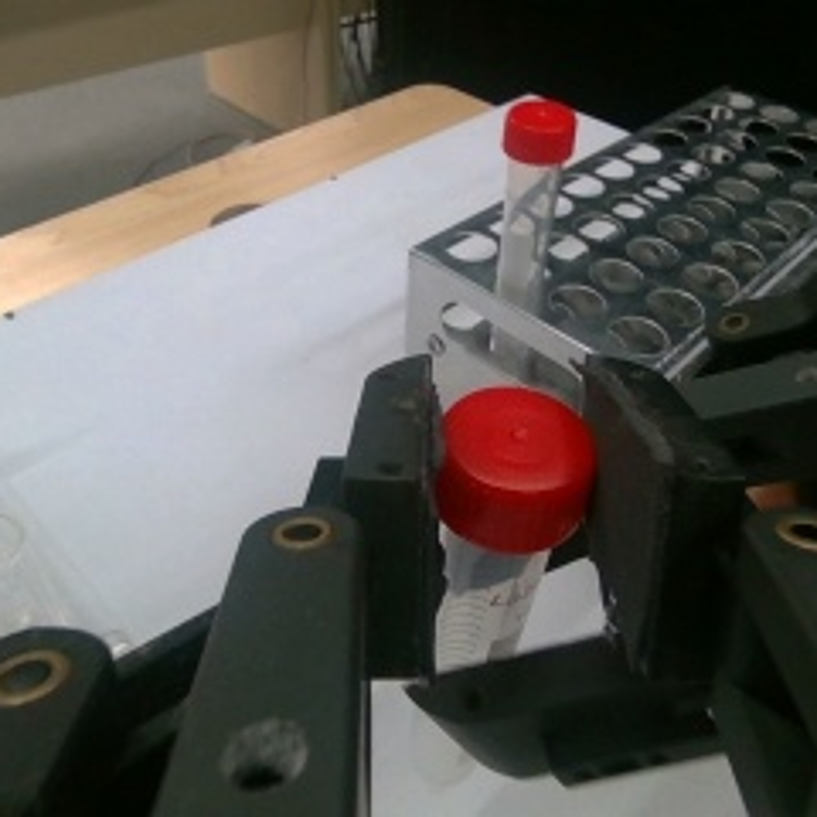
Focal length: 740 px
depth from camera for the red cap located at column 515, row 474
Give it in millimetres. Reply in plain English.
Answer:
In camera coordinates, the red cap located at column 515, row 474 has a depth of 94 millimetres.
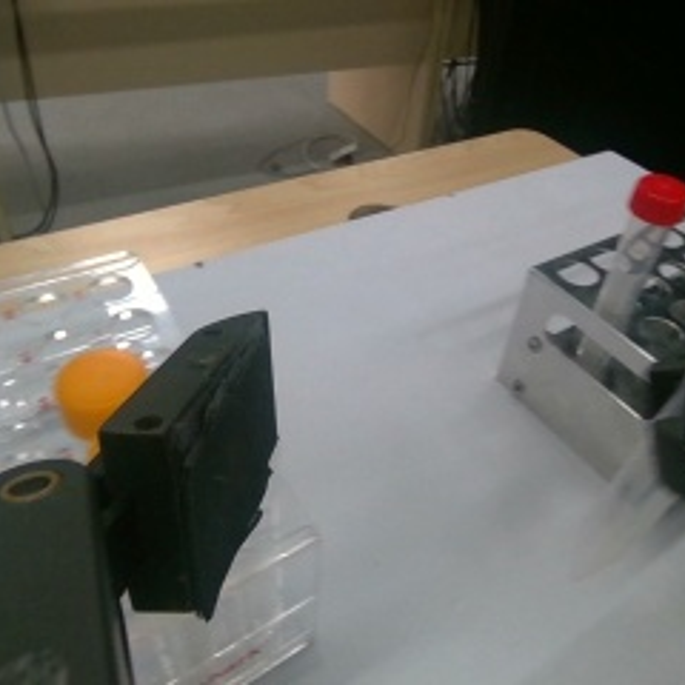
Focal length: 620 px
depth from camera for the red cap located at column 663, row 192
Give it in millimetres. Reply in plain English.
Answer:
In camera coordinates, the red cap located at column 663, row 192 has a depth of 229 millimetres.
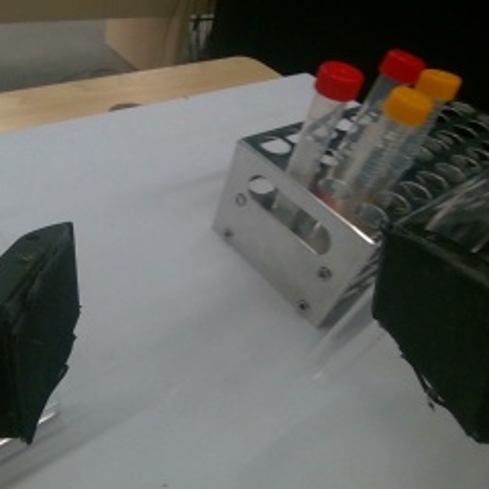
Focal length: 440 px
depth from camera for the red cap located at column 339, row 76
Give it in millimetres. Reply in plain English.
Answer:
In camera coordinates, the red cap located at column 339, row 76 has a depth of 209 millimetres.
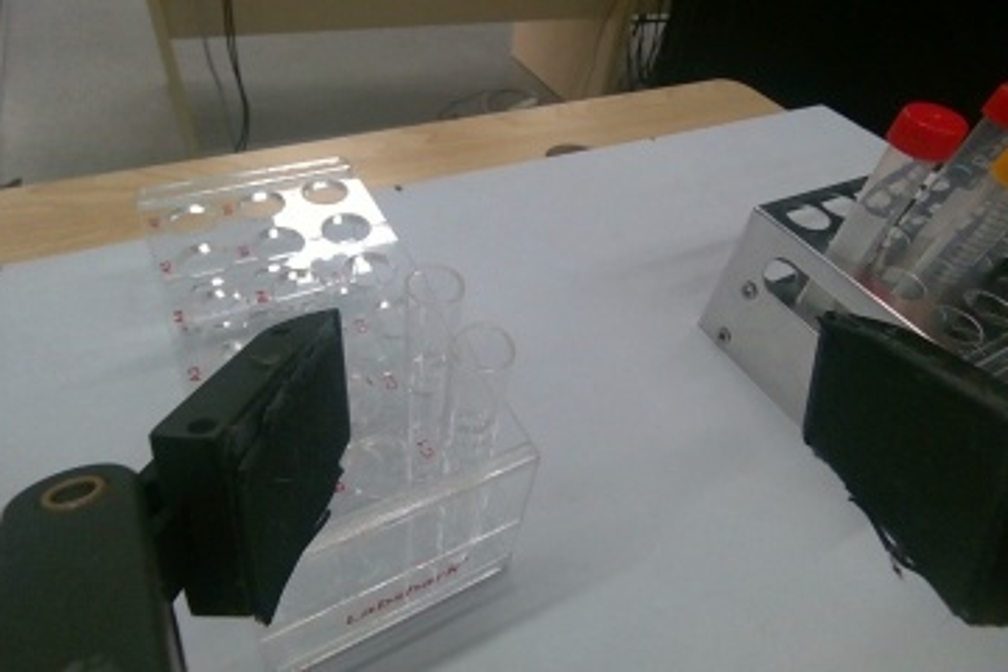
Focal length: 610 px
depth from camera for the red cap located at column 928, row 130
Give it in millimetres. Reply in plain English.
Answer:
In camera coordinates, the red cap located at column 928, row 130 has a depth of 198 millimetres.
